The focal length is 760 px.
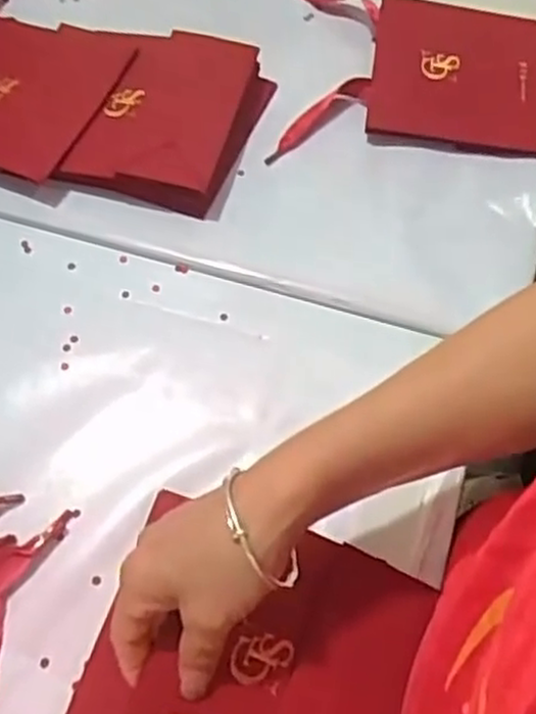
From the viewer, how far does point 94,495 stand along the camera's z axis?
47.0 cm

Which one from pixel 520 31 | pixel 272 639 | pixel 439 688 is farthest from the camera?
pixel 520 31

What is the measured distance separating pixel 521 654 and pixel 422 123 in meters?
0.411

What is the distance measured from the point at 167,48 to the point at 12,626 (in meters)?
0.417

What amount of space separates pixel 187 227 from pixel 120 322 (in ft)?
0.284

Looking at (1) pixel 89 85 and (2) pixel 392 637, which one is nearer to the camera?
(2) pixel 392 637

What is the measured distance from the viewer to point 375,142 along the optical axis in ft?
1.831

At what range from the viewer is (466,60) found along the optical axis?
578 millimetres

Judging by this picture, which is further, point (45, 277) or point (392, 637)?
point (45, 277)

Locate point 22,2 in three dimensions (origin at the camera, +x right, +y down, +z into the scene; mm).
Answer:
(-211, -305, 646)

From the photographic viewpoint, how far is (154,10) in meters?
0.639

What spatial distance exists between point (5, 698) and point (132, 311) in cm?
23.9

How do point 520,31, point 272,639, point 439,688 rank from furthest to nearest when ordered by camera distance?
point 520,31 → point 272,639 → point 439,688

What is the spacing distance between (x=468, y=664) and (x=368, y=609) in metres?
0.085

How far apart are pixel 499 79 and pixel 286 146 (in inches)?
7.02

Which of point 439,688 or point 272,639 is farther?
point 272,639

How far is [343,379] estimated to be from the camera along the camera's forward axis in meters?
0.500

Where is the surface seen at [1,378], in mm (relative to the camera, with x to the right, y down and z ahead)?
(-173, 13, 505)

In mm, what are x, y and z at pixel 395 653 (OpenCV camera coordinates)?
(67, 154, 404)

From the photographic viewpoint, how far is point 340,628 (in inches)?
15.88

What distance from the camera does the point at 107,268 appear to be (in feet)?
1.753

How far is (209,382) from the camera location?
501 mm

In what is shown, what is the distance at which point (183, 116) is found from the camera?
0.548 m
